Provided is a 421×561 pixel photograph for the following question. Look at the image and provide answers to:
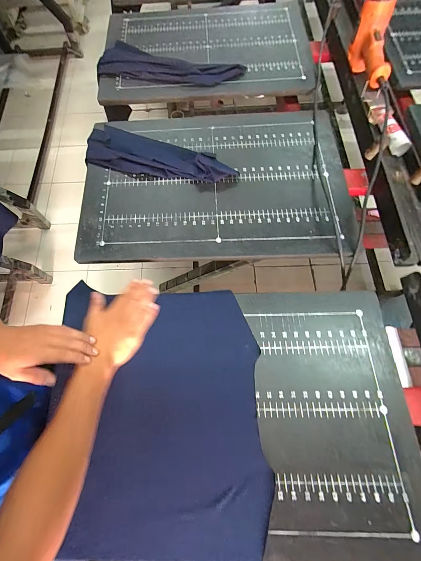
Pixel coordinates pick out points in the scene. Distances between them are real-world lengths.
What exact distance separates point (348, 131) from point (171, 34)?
151.8 centimetres

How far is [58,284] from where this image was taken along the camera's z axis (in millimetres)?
1478

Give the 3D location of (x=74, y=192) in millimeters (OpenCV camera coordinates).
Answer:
(-984, -634, 1772)

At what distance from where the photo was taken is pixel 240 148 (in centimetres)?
64.3

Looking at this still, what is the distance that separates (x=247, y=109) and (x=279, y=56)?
0.500ft

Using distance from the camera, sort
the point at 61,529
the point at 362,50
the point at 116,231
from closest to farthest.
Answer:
1. the point at 61,529
2. the point at 116,231
3. the point at 362,50

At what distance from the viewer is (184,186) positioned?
61.2 cm

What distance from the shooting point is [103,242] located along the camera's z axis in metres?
0.546

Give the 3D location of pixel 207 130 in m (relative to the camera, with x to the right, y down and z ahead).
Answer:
(-0.013, -0.383, 0.665)

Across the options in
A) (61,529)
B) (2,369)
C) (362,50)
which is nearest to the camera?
(61,529)

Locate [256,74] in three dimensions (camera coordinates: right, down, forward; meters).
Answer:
(0.122, -0.578, 0.744)

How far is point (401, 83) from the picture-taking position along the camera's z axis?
2.518ft

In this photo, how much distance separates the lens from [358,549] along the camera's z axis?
408mm

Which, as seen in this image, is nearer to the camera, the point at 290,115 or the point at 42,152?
the point at 290,115

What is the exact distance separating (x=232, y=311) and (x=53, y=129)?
2139mm

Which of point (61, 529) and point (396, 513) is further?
point (396, 513)

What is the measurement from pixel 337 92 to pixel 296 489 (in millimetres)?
2448

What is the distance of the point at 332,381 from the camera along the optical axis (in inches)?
18.84

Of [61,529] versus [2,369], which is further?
[2,369]

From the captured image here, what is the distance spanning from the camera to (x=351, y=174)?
0.649 metres

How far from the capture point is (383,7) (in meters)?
0.625

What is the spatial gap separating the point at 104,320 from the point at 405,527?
0.548m

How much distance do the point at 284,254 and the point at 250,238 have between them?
0.076m
